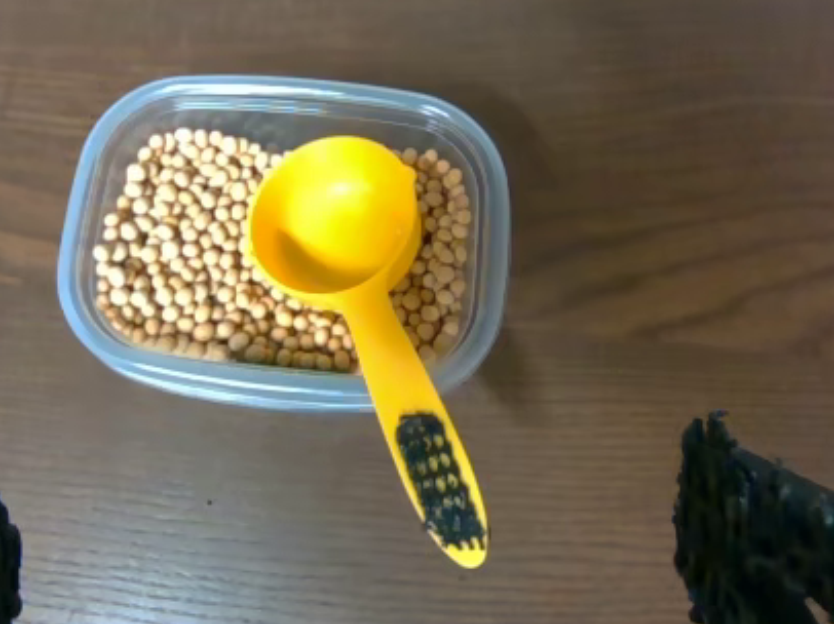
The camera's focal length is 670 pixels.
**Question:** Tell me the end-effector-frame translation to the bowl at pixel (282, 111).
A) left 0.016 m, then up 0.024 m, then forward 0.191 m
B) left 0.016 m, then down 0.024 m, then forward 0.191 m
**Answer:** A

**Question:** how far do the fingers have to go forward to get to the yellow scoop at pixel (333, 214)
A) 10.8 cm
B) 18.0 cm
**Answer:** B

